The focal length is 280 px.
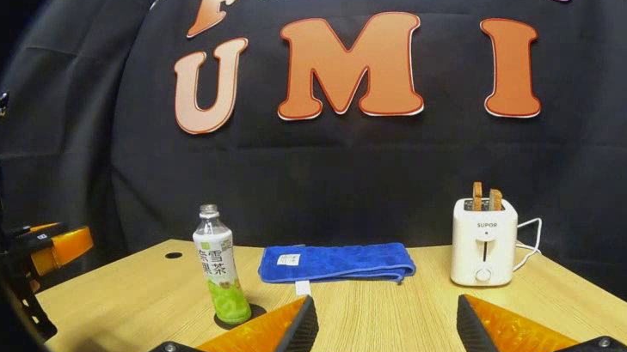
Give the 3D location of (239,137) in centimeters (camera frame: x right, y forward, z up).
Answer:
(-22.1, 78.8, 12.5)

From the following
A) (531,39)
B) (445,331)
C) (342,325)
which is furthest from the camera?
(531,39)

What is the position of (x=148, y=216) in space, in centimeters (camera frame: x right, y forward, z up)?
(-59.6, 83.8, -15.1)

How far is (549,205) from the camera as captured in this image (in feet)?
1.979

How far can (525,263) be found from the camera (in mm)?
503

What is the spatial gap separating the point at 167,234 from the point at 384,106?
843 millimetres

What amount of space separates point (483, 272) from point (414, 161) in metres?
0.383

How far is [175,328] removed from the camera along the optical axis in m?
0.372

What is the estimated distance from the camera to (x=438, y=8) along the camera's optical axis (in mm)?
624

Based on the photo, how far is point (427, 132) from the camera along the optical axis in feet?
2.249

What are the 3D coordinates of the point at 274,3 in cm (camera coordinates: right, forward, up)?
(-17.2, 74.3, 63.9)

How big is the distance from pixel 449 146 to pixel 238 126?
60.0cm

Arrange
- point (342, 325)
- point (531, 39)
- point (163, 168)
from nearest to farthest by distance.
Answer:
point (342, 325) → point (531, 39) → point (163, 168)

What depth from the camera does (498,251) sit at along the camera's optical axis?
16.74 inches

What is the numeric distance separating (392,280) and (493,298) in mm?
232

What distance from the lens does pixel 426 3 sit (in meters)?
0.632

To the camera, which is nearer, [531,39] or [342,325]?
[342,325]

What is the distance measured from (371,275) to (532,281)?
366mm

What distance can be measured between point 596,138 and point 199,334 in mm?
1117

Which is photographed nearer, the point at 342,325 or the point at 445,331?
the point at 445,331

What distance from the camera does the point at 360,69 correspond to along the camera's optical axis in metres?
0.706

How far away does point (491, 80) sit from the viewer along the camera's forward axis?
0.610 m

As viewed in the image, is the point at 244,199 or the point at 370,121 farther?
the point at 244,199
